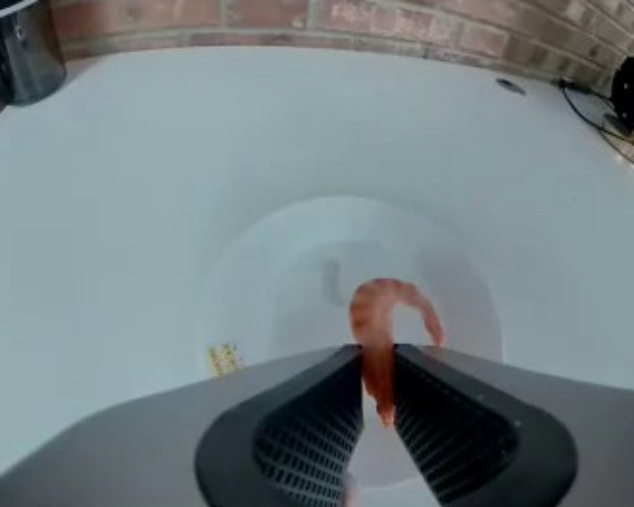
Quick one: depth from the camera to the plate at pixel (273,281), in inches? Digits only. 6.2
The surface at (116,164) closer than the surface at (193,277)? Nope
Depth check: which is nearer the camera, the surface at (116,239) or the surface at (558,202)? surface at (116,239)
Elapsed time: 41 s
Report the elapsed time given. 41 s
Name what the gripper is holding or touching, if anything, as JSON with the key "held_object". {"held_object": "shrimp"}
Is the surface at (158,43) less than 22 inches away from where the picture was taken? Yep
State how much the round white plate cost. Can't tell from a photo.
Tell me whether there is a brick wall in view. Yes, a brick wall runs along the top of the photo.
